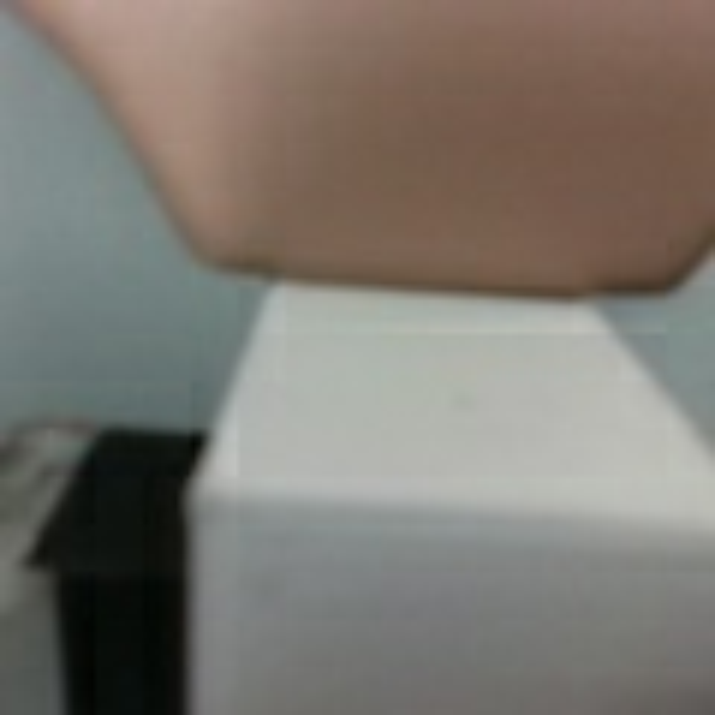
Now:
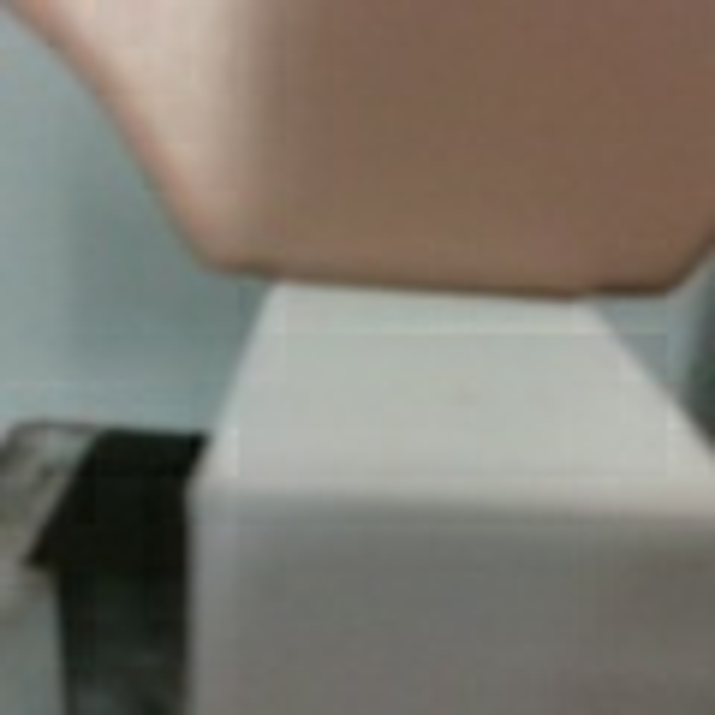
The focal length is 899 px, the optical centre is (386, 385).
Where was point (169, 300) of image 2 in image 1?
[22, 384]
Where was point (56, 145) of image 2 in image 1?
out of view
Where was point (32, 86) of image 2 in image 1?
out of view
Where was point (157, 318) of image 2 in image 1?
[3, 411]
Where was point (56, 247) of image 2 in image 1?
out of view
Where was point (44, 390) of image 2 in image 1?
out of view
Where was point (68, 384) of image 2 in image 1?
out of view
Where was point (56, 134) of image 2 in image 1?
out of view
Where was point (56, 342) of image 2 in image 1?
out of view
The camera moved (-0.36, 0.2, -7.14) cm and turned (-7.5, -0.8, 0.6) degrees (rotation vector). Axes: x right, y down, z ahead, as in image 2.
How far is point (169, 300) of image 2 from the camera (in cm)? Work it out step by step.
Match in image 1: (22, 384)
Lens distortion: small
Without the rotation = (22, 384) rotated by (7.5, 0.8, -0.6) degrees = (33, 270)
Disparity in x = 33 - 169 = -136 px
Pixels from centre = 33 - 386 = -353 px
Depth = (focal length * move right - pixels from centre * move ahead) / disparity = (899 * (-0.36) - (-353) * (-7.14)) / (-136) = (-323.64 - 2520.42) / (-136) = -2844.06 / (-136) = 20.9 cm
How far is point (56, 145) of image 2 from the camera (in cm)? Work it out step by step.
Match in image 1: out of view, so can't triangulate
Estimated depth ~ 19.7 cm
